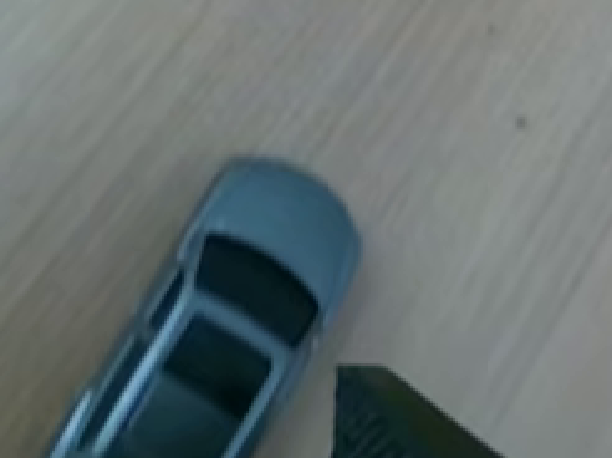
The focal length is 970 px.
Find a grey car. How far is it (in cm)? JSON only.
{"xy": [200, 369], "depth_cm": 13.4}
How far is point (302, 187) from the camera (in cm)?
15.2
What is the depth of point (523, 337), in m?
0.165
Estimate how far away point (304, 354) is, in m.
0.142
